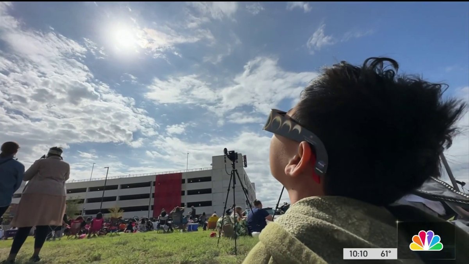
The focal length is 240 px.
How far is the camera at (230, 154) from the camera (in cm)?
373.6
